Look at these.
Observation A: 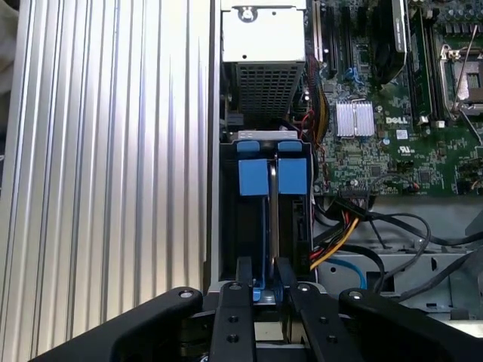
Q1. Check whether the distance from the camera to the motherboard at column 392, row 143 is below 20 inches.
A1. Yes

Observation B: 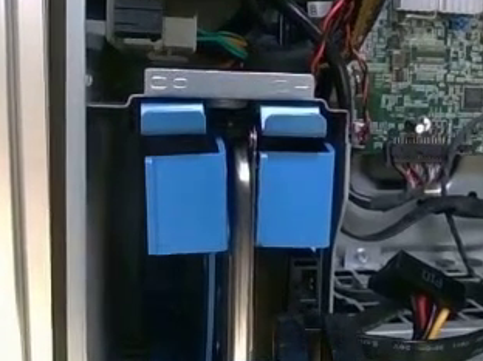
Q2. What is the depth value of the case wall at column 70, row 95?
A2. 5.6 inches

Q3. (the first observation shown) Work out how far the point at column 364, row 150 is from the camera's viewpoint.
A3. 14.2 inches

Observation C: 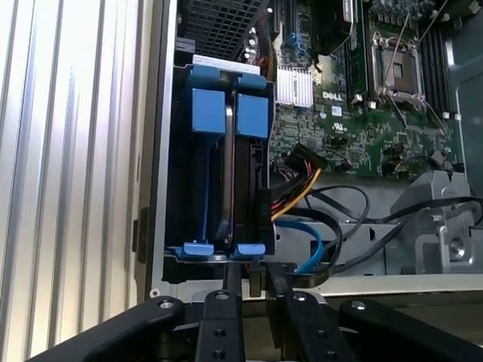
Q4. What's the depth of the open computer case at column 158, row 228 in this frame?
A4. 6.7 inches

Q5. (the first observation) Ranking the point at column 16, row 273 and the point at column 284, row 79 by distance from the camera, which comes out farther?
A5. The point at column 16, row 273

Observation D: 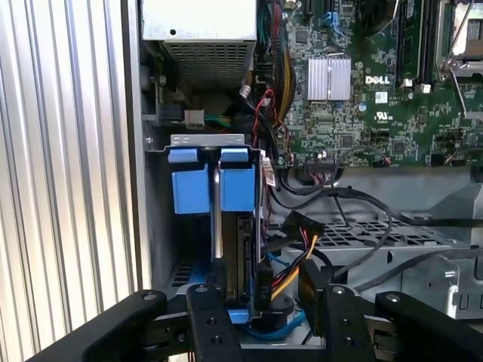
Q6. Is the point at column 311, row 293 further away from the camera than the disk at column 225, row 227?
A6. No

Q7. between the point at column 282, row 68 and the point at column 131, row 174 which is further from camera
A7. The point at column 282, row 68

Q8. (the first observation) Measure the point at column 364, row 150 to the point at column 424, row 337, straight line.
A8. 12.1 inches

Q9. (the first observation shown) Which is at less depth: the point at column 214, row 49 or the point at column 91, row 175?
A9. The point at column 214, row 49

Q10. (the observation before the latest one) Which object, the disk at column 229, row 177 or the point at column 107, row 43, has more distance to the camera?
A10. The point at column 107, row 43

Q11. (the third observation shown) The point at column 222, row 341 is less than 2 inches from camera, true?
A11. No

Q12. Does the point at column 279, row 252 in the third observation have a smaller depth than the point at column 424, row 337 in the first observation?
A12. No

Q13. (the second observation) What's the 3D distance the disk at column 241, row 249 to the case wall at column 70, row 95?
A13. 2.5 inches

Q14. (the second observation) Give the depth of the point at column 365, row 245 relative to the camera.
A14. 12.8 inches

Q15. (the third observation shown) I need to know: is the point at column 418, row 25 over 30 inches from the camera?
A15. No

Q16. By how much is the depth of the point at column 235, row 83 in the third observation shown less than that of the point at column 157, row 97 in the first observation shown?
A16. 7.3 inches

